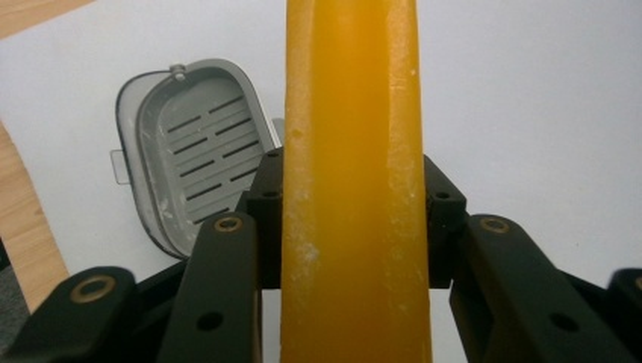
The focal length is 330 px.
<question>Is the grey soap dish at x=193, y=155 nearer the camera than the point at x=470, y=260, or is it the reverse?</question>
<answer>point at x=470, y=260</answer>
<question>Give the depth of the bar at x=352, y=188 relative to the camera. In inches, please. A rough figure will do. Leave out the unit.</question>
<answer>3</answer>
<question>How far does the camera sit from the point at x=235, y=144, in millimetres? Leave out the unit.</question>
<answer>209</answer>
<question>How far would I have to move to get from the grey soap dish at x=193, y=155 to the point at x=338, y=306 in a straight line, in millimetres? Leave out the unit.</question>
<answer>174</answer>
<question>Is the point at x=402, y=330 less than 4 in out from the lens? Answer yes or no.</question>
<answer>yes</answer>
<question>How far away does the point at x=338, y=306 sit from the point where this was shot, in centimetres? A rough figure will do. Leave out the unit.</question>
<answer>7</answer>
